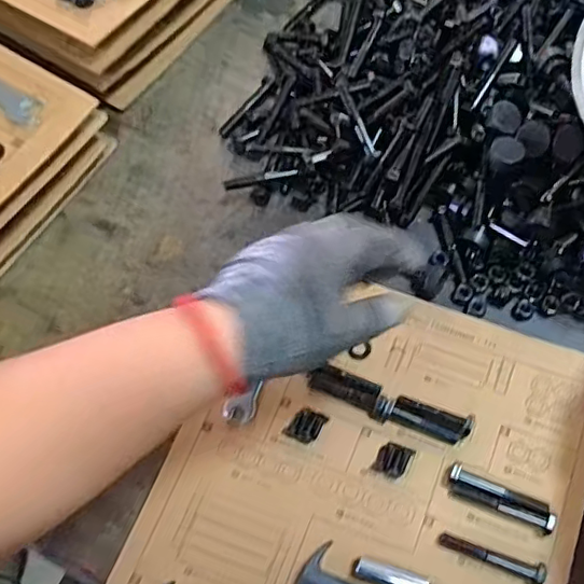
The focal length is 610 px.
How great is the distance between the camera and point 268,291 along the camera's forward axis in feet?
1.085

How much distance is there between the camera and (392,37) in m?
0.558

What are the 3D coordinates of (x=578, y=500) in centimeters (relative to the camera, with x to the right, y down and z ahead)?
(21.0, 15.2, 41.0)

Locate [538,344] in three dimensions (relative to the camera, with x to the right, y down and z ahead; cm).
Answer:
(19.9, 4.2, 47.2)

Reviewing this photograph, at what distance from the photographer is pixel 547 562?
0.393 m

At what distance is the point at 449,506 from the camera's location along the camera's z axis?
422 millimetres

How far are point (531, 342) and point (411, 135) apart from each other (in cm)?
19.4

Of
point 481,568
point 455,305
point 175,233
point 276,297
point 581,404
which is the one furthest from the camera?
point 175,233

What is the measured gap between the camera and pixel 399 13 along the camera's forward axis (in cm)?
56.8

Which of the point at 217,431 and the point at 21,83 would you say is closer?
the point at 217,431

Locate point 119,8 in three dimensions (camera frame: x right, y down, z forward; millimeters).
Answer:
(-141, -234, 580)

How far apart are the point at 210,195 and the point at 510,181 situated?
0.255m

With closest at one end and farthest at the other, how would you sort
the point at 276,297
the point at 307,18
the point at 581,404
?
the point at 276,297
the point at 581,404
the point at 307,18

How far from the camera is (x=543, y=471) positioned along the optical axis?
1.396 ft

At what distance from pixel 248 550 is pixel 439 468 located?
0.151 m

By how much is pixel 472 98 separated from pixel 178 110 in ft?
0.879

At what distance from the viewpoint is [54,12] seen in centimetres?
57.6

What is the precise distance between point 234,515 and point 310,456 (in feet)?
0.228

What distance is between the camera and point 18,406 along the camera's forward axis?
30.9 cm

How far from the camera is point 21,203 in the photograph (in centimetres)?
52.2

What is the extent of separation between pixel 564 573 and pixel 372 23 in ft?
1.600

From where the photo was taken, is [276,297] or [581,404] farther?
[581,404]

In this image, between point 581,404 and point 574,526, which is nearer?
point 574,526
